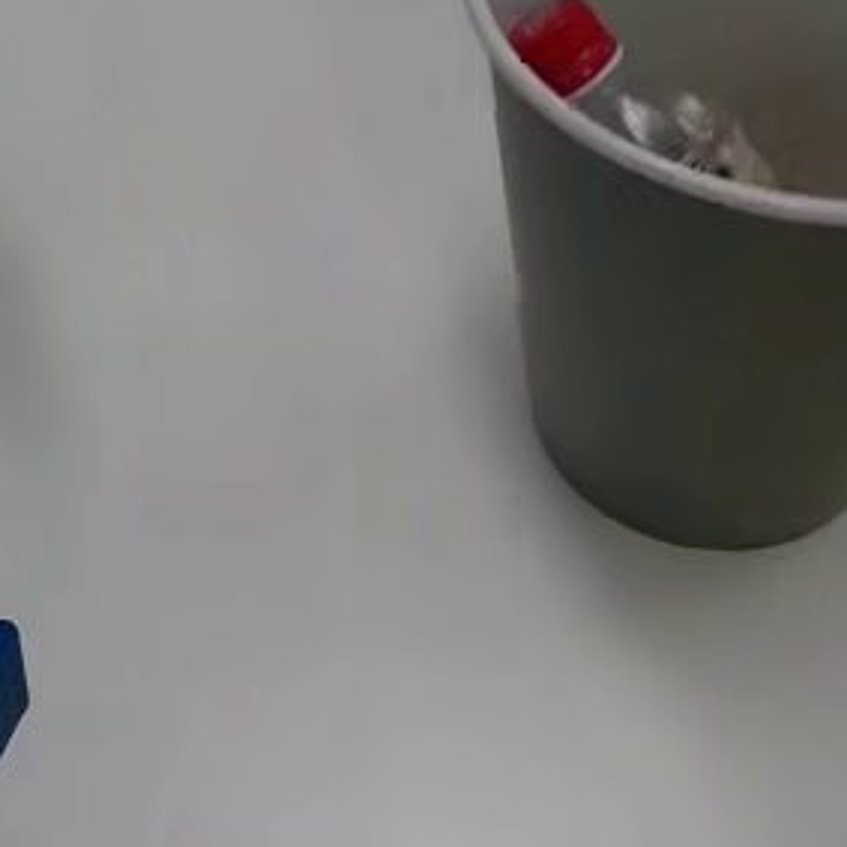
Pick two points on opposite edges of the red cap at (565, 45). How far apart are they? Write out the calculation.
Real span ≈ 3.1 cm
Edges: (538, 9), (592, 81)
Span in pixels = √((592 − 538)² + (81 − 9)²) = 90 px
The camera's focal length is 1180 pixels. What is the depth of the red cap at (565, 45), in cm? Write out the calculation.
Distance from the camera = focal length × real span ÷ span in pixels = 1180 × 3.1 ÷ 90 = 40.6 cm
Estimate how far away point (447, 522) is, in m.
0.480
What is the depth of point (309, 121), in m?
0.626
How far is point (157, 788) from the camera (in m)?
0.410
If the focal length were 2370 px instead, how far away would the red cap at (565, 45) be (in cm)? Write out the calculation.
Distance from the camera = focal length × real span ÷ span in pixels = 2370 × 3.1 ÷ 90 = 81.6 cm
